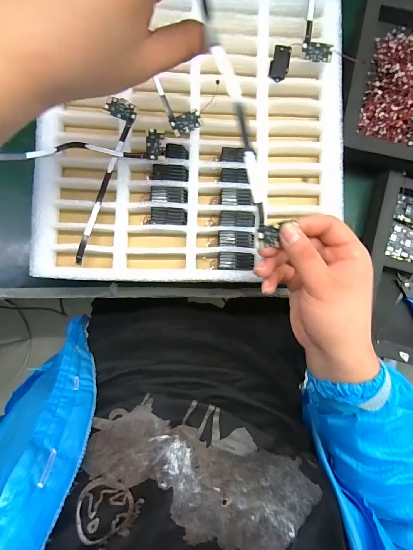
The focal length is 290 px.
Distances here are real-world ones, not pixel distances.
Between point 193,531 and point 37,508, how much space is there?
0.325 feet

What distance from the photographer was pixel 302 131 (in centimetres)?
35.2

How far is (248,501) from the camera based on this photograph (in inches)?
8.42

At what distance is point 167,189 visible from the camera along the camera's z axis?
0.320 meters

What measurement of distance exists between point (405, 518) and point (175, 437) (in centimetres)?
23.4

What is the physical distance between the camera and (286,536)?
0.197m

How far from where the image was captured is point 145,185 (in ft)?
1.039

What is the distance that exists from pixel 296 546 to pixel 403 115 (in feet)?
1.591

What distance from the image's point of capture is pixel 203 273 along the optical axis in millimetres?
315

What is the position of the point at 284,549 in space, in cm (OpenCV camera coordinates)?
(5.2, 18.3, 19.0)

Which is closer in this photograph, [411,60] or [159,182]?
[159,182]

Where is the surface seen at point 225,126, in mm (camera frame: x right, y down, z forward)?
(22, -175, 334)

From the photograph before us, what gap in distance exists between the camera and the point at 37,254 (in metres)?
0.299

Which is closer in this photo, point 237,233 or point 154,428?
point 154,428

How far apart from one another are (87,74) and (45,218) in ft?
0.586

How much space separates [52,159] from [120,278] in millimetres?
153

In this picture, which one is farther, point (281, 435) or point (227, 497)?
point (281, 435)

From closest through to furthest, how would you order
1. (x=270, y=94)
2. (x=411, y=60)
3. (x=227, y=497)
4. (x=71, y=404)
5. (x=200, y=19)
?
(x=200, y=19)
(x=227, y=497)
(x=71, y=404)
(x=270, y=94)
(x=411, y=60)

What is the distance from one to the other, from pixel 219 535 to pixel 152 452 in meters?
0.073

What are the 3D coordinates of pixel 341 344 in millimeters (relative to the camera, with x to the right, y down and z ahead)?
(114, 58, 240)

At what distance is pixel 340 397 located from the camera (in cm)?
25.9

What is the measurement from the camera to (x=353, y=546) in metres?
0.211

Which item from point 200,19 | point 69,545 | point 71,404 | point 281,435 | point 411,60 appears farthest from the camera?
point 411,60
